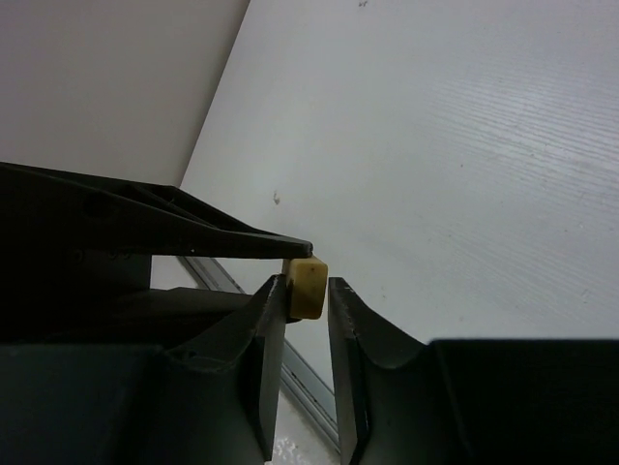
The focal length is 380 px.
What depth does the camera see the point at 493,275 at?
Answer: About 0.315 m from the camera.
Along the viewing direction, how far away is the point at 208,277?
Answer: The point at 208,277 sits about 0.610 m away.
In this picture, how far from the camera is the point at 299,312?
Answer: I'd estimate 0.147 m.
distance from camera to the point at 85,247?
Answer: Maybe 0.117 m.
Of the two, the point at 533,83 and the point at 17,99, which one is farther back?
Answer: The more distant is the point at 17,99.
If I'm looking through this camera, how far away is the point at 350,24?
Answer: It's 0.481 m away.
